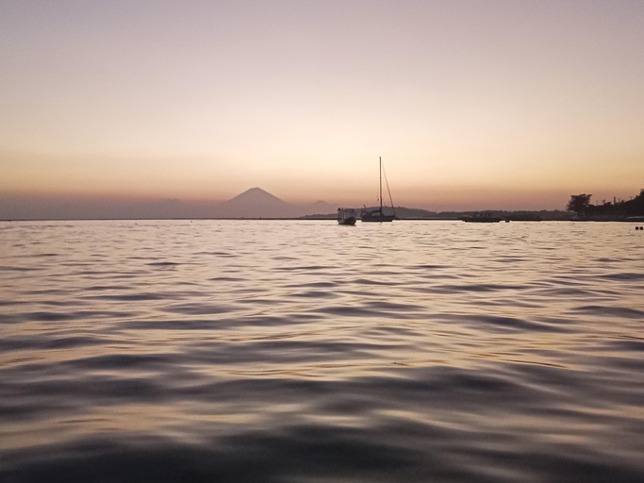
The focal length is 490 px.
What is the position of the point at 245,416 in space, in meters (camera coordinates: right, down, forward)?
(-0.67, 1.54, 4.28)

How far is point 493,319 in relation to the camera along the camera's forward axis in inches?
367

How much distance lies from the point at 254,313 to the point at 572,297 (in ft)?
26.0

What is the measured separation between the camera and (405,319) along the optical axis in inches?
367

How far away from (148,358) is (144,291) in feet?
24.5

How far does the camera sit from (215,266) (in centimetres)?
2092

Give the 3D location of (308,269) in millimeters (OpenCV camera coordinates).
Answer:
(-544, 1151, 20060)

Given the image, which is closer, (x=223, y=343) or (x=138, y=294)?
(x=223, y=343)

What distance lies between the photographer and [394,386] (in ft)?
17.0

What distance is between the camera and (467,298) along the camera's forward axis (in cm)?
1200

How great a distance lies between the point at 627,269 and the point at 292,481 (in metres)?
21.2

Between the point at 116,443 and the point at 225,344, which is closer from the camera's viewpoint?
the point at 116,443

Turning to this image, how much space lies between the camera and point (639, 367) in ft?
19.7

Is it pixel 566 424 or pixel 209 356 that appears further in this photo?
pixel 209 356

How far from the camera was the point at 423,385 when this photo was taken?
5.24 meters

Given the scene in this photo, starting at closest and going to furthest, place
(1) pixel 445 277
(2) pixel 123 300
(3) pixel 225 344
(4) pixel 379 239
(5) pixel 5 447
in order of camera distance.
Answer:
1. (5) pixel 5 447
2. (3) pixel 225 344
3. (2) pixel 123 300
4. (1) pixel 445 277
5. (4) pixel 379 239

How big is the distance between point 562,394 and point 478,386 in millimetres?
807

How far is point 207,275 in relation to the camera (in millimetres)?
17262

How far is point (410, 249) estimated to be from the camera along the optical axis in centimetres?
3487

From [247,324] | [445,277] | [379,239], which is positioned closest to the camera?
[247,324]

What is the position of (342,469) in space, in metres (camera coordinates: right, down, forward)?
(0.14, 1.53, 3.27)

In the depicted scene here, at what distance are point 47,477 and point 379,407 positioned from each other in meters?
2.70

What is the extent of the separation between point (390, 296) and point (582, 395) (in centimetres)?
754
